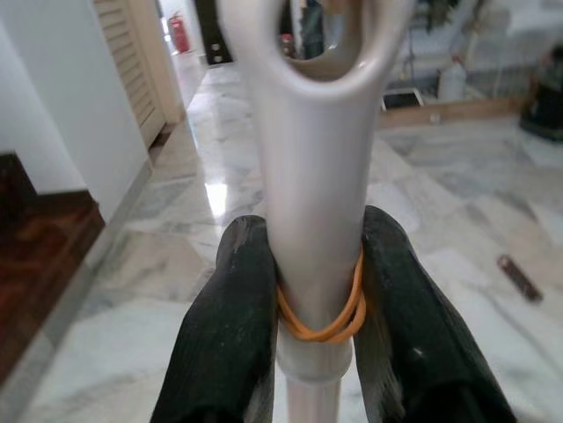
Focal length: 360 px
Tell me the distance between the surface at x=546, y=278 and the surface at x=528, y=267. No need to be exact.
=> about 2 inches
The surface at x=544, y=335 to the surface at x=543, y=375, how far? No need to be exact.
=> about 4 inches
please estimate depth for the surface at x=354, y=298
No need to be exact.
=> about 3 inches
